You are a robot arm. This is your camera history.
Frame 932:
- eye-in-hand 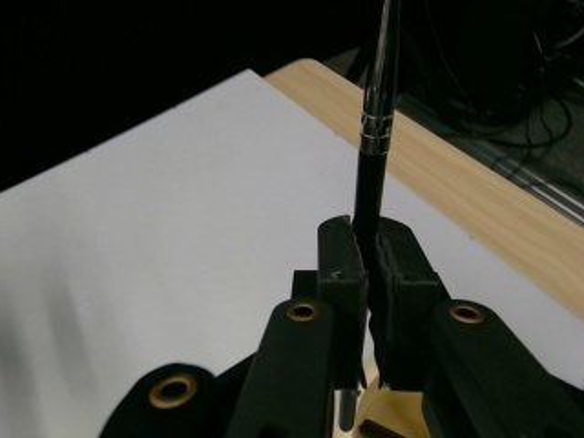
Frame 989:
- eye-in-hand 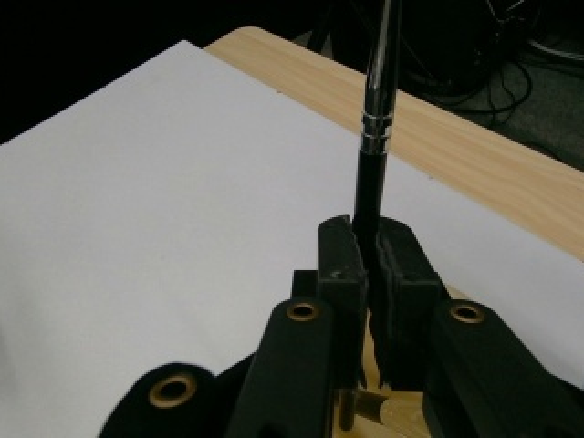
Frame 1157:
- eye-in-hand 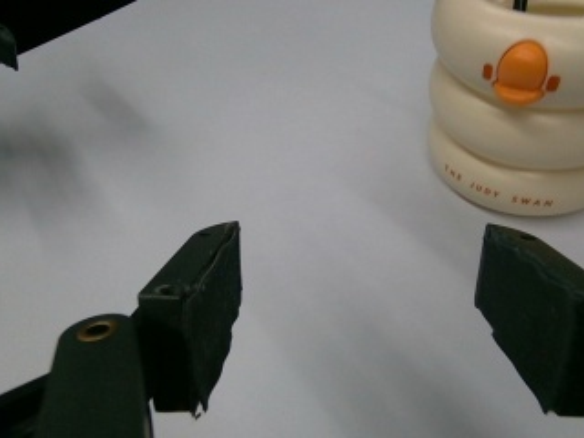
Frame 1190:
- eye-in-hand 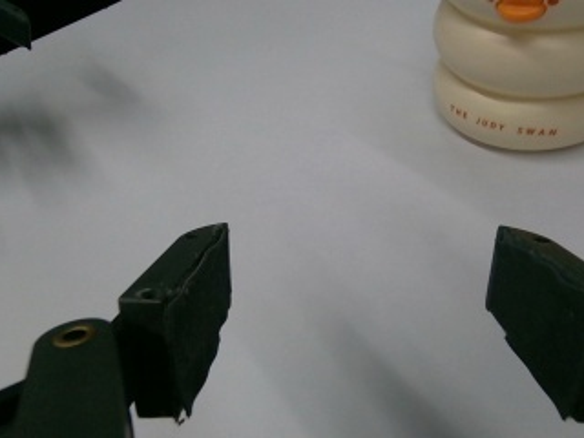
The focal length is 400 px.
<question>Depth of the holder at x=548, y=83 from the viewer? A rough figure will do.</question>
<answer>About 16 centimeters</answer>
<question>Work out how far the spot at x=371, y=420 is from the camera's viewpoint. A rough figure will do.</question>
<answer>About 14 centimeters</answer>
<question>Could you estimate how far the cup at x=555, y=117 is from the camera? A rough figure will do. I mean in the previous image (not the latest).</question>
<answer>About 14 centimeters</answer>
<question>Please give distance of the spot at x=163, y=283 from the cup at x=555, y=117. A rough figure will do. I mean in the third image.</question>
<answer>About 15 centimeters</answer>
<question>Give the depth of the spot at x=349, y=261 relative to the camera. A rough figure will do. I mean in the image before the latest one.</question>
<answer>About 20 centimeters</answer>
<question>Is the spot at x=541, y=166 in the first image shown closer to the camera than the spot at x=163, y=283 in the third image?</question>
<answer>No</answer>
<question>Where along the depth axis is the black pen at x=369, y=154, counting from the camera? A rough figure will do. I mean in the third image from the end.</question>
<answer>About 9 centimeters</answer>
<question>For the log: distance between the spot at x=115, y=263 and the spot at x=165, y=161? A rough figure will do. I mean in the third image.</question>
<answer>About 9 centimeters</answer>
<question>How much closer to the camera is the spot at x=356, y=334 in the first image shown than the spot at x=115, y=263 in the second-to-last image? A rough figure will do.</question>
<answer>16 centimeters</answer>
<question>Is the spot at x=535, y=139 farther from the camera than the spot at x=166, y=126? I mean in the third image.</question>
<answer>No</answer>
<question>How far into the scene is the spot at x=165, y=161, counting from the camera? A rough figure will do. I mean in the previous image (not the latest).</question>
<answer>About 29 centimeters</answer>
